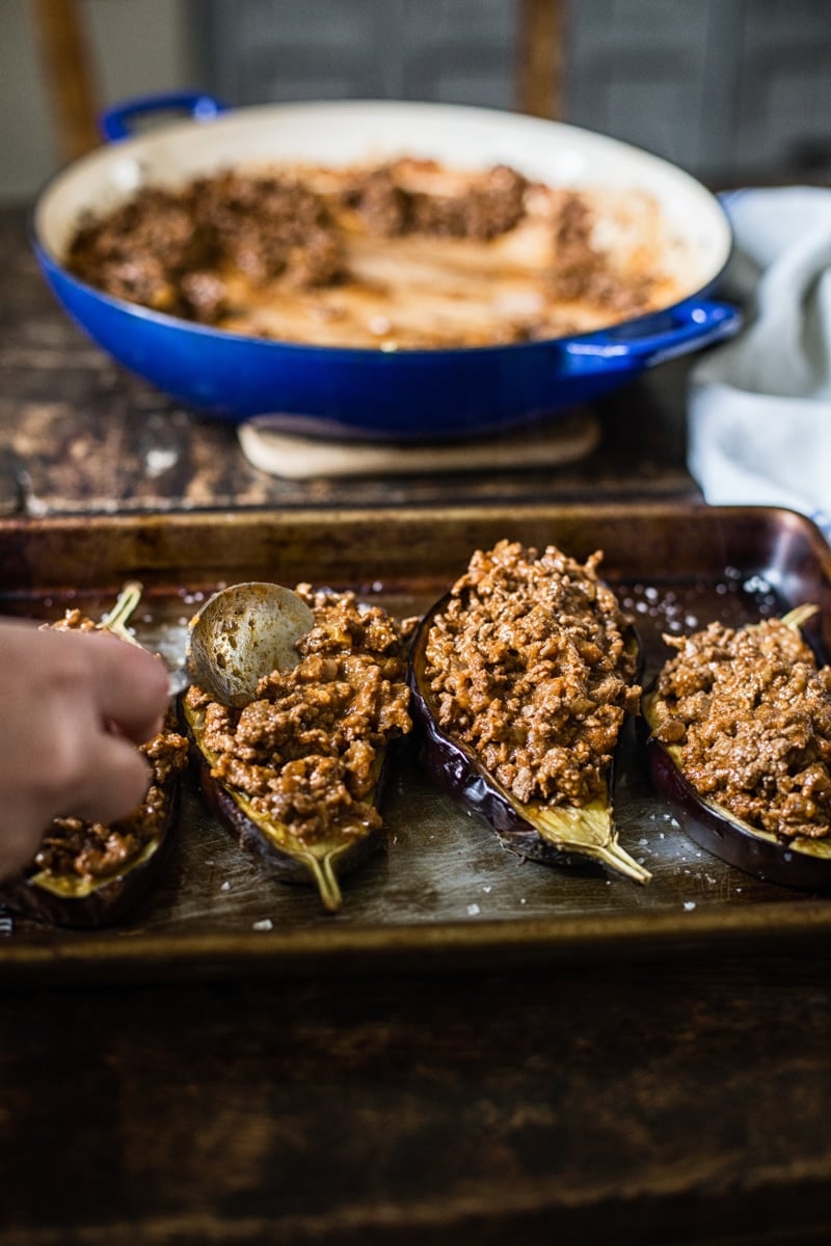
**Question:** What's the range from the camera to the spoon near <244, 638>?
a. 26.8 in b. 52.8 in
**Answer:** a

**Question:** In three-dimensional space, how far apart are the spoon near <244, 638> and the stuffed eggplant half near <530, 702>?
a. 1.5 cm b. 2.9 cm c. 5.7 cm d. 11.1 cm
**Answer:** d

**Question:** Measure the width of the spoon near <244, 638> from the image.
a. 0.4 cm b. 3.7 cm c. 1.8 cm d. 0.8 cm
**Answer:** b

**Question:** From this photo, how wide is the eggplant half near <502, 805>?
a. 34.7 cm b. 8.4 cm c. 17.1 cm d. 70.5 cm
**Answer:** b

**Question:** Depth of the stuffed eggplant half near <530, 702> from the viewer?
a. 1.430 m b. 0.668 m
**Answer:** b

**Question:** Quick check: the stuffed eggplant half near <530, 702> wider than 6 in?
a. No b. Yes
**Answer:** a

